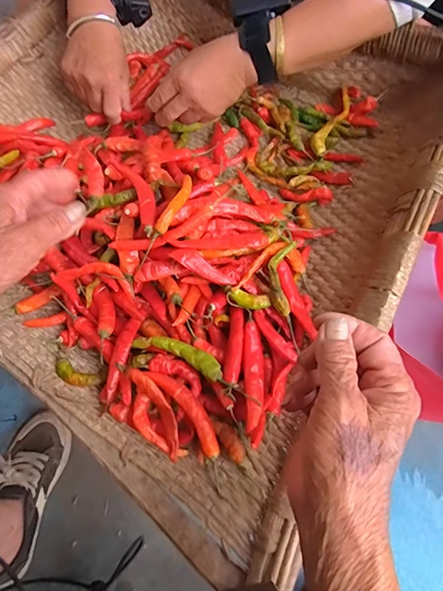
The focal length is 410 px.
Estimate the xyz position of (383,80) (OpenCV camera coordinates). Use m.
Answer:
(0.223, -0.296, 0.570)

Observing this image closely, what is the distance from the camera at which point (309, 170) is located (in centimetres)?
53.2

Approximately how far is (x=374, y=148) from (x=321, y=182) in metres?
0.086

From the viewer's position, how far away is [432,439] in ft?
2.473

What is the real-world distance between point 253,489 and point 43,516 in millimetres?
449

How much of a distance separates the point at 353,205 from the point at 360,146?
0.386 feet

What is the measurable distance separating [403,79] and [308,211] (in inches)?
9.04

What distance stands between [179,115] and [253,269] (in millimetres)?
239

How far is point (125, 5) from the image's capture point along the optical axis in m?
0.513

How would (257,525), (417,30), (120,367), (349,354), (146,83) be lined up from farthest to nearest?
1. (146,83)
2. (417,30)
3. (120,367)
4. (257,525)
5. (349,354)

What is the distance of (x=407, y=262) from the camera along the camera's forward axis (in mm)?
382

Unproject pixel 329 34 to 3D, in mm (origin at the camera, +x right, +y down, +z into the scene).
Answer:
(125, -302, 479)

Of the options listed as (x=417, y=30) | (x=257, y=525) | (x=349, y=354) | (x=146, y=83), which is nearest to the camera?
(x=349, y=354)

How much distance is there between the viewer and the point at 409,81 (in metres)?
0.552

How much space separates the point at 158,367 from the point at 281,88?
0.493m

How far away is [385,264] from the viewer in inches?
15.26

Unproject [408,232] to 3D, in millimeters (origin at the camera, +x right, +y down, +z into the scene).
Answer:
(178, -60, 393)

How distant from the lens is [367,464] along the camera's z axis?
20.5 centimetres

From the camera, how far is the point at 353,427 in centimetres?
21.0

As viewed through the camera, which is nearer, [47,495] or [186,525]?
[186,525]

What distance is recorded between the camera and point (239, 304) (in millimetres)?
405

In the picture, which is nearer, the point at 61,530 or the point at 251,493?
the point at 251,493

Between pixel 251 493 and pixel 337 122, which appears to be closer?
pixel 251 493
